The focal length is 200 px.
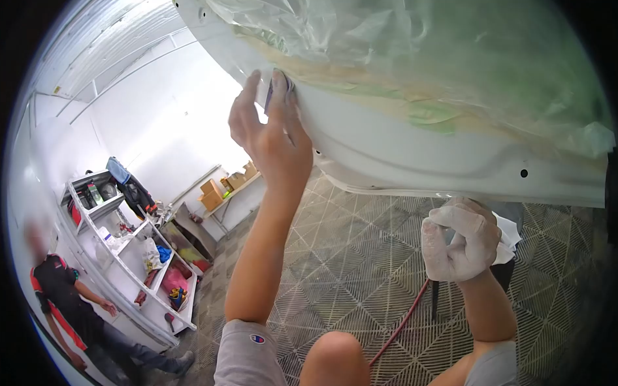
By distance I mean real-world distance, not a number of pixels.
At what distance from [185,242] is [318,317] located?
177.3cm

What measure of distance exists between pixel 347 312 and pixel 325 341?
585 mm

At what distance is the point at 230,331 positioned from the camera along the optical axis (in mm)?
224

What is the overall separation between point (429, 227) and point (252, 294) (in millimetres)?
248

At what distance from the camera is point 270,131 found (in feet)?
0.663

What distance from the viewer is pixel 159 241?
1.888 meters

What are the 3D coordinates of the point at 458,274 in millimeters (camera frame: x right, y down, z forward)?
(139, 75, 137)

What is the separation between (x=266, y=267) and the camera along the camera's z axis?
0.259 meters

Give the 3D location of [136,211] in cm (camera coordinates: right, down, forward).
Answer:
(-205.5, 19.7, 171.5)

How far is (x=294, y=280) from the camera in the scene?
1.206 meters

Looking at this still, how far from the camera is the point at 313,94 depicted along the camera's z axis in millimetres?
195

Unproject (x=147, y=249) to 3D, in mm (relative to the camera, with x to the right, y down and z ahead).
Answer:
(-1599, 541, 1435)

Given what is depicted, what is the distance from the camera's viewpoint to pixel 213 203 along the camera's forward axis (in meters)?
2.390

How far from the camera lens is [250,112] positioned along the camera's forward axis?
20.2cm

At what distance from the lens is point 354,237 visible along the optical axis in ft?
4.109
